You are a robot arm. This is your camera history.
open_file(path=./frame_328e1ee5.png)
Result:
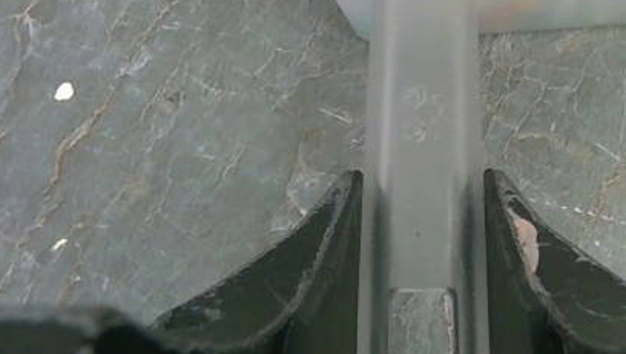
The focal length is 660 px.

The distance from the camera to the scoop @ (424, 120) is 5 inches.
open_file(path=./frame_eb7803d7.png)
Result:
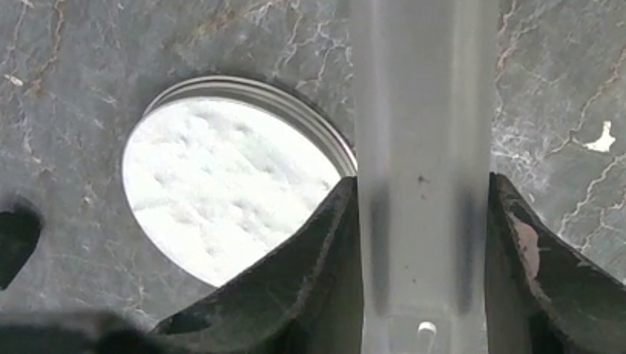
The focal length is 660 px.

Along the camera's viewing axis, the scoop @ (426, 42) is 4 inches out.
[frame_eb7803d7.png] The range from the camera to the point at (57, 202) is 11 inches.
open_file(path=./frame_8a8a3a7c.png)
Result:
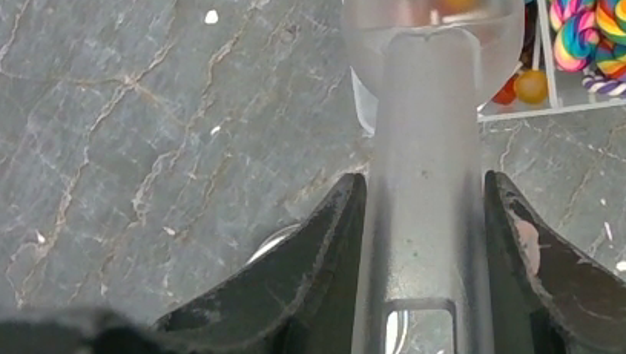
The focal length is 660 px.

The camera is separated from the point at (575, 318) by 3 inches.
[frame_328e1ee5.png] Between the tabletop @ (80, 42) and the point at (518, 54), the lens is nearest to the point at (518, 54).
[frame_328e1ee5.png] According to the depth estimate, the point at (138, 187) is 10 inches from the camera.
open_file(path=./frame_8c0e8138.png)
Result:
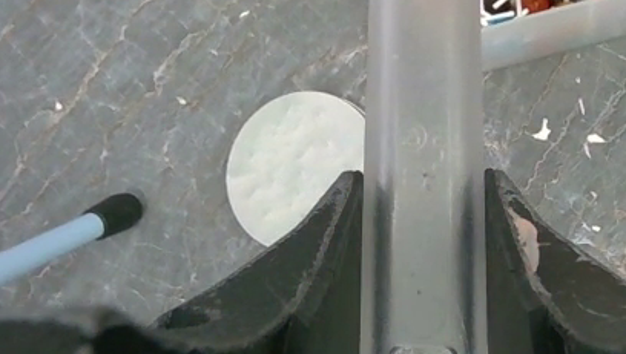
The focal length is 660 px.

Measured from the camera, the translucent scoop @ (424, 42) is 6 inches away.
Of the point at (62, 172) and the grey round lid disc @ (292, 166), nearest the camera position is the grey round lid disc @ (292, 166).
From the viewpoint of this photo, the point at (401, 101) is 6 inches away.
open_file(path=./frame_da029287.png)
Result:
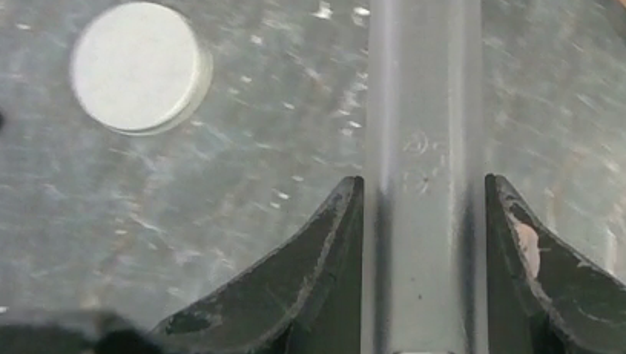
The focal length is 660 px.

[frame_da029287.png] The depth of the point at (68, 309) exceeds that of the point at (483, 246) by 12 inches.
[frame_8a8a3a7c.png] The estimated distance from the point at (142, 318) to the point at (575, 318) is 13 inches.
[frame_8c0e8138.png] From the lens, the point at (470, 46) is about 6 inches away.
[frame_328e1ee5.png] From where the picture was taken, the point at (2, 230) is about 10 inches away.
